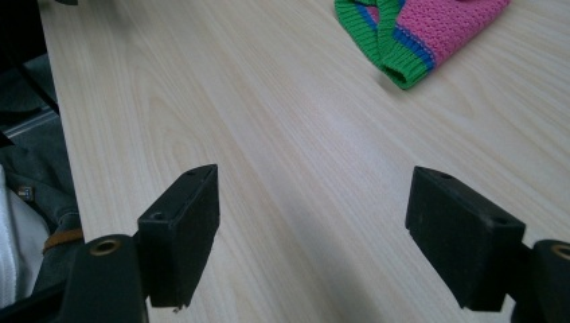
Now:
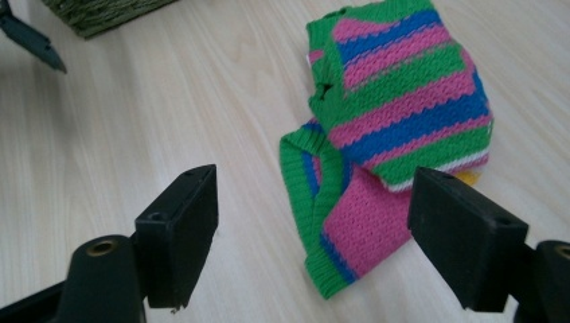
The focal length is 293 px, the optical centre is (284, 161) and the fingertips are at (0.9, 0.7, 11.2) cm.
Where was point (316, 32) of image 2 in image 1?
out of view
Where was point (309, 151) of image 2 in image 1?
[362, 1]
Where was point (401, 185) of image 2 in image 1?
out of view
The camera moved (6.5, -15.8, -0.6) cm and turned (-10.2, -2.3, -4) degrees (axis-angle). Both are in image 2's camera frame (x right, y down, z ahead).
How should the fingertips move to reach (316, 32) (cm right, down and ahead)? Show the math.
Same point in image 1: out of view, so can't triangulate
Depth ≈ 22.0 cm
Right of the camera = (x - centre x) · depth / focal length = (316 - 284) · 22.0 / 293 = 2.4 cm
Down from the camera = (y - centre y) · depth / focal length = (32 - 161) · 22.0 / 293 = -9.7 cm
From the fingertips = (right, down, depth) - fingertips = (2.4, -9.7, 22.0) - (0.9, 0.7, 11.2) = (1.5, -10.4, 10.8) cm
Would closing now pinch that exact spot? no
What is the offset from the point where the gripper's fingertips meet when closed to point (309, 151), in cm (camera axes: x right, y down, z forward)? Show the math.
Same point in image 1: (362, 1)
Lens distortion: small
Without the rotation = (362, 1) rotated by (10.2, 2.3, 4) degrees = (400, -70)
Disparity in y = -70 - 151 = -221 px
Pixels from centre = -70 - 161 = -231 px
Depth = (focal length · move down - pixels from centre · move ahead) / disparity = (293 · (-15.8) - (-231) · (-0.6)) / (-221) = (-4629.4 - 138.6) / (-221) = -4768 / (-221) = 21.6 cm
Right of the camera = (x - centre x) · depth / focal length = (309 - 284) · 21.6 / 293 = 1.8 cm
Down from the camera = (y - centre y) · depth / focal length = (151 - 161) · 21.6 / 293 = -0.7 cm
From the fingertips = (right, down, depth) - fingertips = (1.8, -0.7, 21.6) - (0.9, 0.7, 11.2) = (0.9, -1.4, 10.4) cm
Would closing now pinch that exact spot? no
